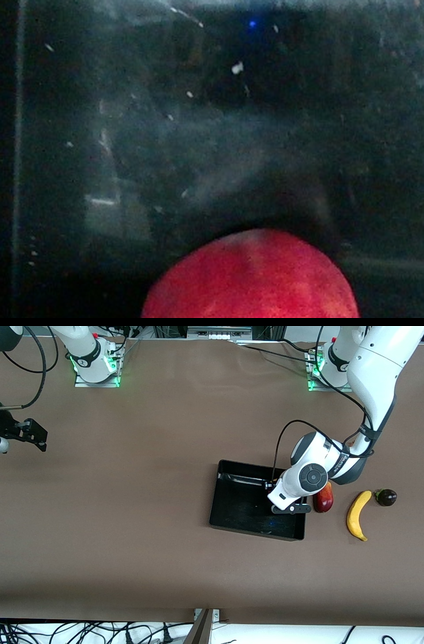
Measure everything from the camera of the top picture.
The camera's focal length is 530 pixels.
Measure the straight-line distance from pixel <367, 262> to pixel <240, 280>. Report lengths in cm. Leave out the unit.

6.6

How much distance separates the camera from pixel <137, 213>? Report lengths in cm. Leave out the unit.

18.8

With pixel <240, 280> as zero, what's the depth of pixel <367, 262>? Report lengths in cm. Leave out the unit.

4.4

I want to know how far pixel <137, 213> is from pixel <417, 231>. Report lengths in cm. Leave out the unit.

9.9

